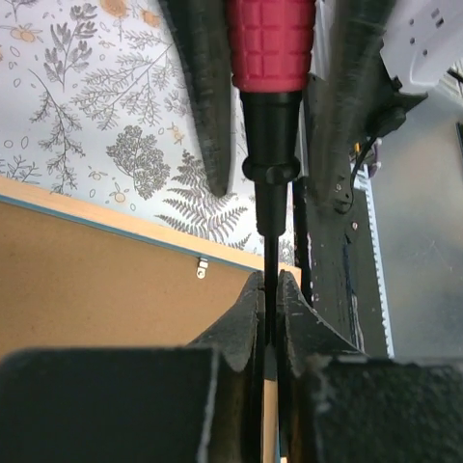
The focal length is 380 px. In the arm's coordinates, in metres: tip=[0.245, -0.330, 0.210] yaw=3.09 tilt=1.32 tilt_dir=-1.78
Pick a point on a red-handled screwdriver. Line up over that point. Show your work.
Red-handled screwdriver: pixel (269, 31)
Going straight down, the gripper lands at: (142, 339)
Error right in the image: about -0.048 m, after correcting for the viewing angle (in raw pixels, the point is right of the landing spot)
Error up in the image: about 0.030 m
Image right, in the arm's axes = (cos(yaw), sin(yaw)) = (cos(3.09), sin(3.09)) = (-0.999, 0.052)
Image up, in the arm's axes = (-sin(yaw), cos(yaw)) = (-0.052, -0.999)
Move = error right * image right + error up * image up = -0.048 * (-0.999, 0.052) + 0.030 * (-0.052, -0.999) = (0.046, -0.032) m
New position = tip + move = (0.245, -0.330) + (0.046, -0.032) = (0.291, -0.362) m
Length of the move = sqrt(0.046^2 + (-0.032)^2) = 0.056 m
Lined up already (within 0.02 m)? 0.056 >= 0.02, so no
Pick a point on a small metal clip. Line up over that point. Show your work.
Small metal clip: pixel (204, 264)
Going straight down, the gripper lands at: (142, 339)
Error right in the image: about 0.046 m
Error up in the image: about 0.071 m
Image right, in the arm's axes = (cos(yaw), sin(yaw)) = (cos(3.09), sin(3.09)) = (-0.999, 0.052)
Image up, in the arm's axes = (-sin(yaw), cos(yaw)) = (-0.052, -0.999)
Move = error right * image right + error up * image up = 0.046 * (-0.999, 0.052) + 0.071 * (-0.052, -0.999) = (-0.050, -0.069) m
New position = tip + move = (0.245, -0.330) + (-0.050, -0.069) = (0.195, -0.399) m
Length of the move = sqrt((-0.050)^2 + (-0.069)^2) = 0.085 m
Lined up already (within 0.02 m)? 0.085 >= 0.02, so no
